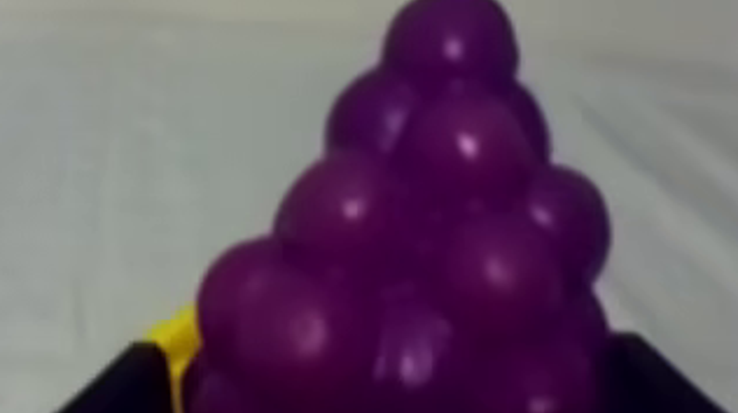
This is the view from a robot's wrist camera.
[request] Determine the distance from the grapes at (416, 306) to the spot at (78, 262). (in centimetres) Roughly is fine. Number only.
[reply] 34
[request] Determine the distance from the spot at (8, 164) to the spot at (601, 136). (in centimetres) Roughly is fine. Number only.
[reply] 33
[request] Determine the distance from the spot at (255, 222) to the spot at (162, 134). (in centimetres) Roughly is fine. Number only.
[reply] 7
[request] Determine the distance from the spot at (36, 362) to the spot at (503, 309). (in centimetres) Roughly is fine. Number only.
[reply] 33
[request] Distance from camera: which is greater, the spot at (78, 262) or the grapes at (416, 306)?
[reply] spot at (78, 262)
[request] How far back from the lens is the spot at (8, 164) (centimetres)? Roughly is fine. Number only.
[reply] 43
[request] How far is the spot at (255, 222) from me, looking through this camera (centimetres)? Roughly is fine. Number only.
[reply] 44
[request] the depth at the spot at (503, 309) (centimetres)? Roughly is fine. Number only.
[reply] 11
